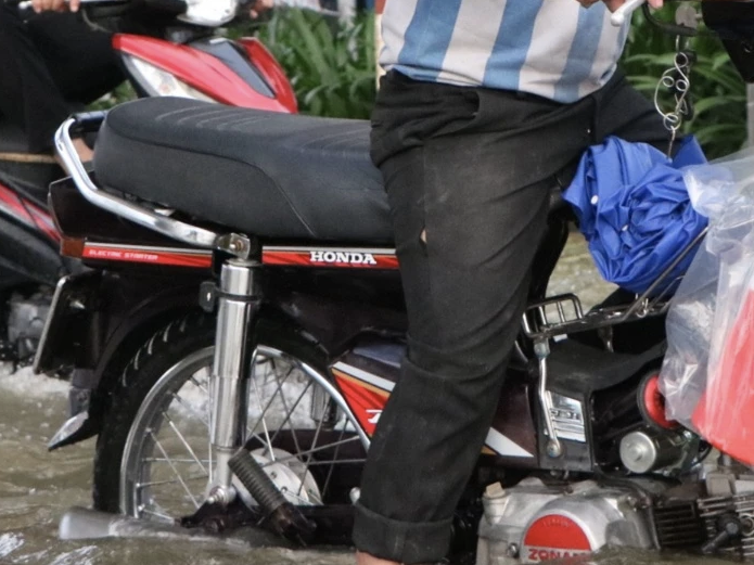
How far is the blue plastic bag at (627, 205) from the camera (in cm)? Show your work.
Edges: (636, 142), (636, 293)
Actual size ≈ 22.3 cm
Size in pixels = 293 - 142 = 151 px
Focal length ≈ 2230 px
Distance = focal length * actual size / size in pixels = 2230 * 22.3 / 151 = 329.3 cm
